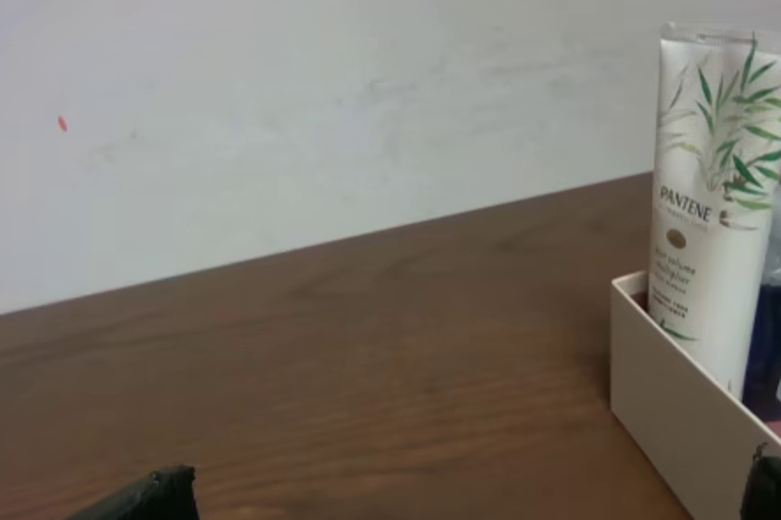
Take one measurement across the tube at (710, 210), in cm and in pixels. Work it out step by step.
Physical span ≈ 5.3 cm
Opposite edges: (652, 206), (771, 216)
Span in pixels = √((771 - 652)² + (216 - 206)²) = 119 px
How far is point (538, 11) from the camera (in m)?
0.55
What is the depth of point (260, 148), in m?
0.56
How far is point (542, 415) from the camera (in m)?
0.35
